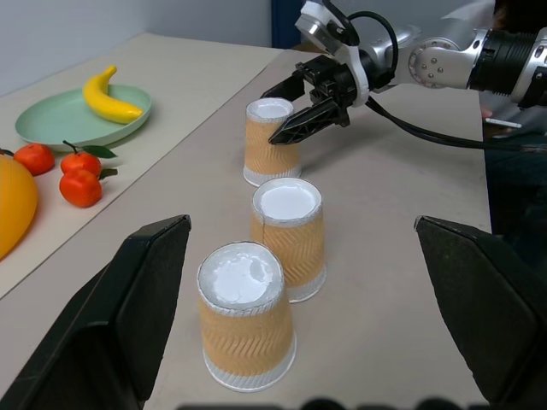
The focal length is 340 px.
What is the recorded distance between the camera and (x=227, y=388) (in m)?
0.23

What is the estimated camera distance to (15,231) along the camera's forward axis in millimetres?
331

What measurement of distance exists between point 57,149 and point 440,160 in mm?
497

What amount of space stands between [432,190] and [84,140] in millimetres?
465

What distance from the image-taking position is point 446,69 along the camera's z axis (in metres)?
0.34

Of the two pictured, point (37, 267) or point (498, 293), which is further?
point (37, 267)

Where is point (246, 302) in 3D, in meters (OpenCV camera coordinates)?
(-0.015, 0.055, 0.190)

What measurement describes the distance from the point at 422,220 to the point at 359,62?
300 millimetres

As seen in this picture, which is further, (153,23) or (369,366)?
(153,23)

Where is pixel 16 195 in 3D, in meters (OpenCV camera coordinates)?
(-0.266, -0.011, 0.347)

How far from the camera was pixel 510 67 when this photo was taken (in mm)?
305

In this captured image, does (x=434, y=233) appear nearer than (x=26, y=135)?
Yes

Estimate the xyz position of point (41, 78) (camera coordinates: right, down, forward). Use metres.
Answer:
(-0.465, -0.257, 0.672)

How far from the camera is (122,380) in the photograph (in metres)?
0.07

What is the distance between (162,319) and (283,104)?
0.32m

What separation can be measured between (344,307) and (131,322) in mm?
238

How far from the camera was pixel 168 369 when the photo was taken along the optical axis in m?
0.24

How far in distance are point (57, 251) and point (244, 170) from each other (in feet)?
0.70

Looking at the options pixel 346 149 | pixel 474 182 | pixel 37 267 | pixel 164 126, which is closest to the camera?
pixel 37 267

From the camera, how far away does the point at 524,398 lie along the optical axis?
0.06 m

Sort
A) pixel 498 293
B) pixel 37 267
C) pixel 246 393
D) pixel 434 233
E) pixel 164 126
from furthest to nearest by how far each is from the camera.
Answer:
pixel 164 126
pixel 37 267
pixel 246 393
pixel 434 233
pixel 498 293

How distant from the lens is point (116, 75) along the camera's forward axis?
670mm

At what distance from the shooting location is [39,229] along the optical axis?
35.3cm
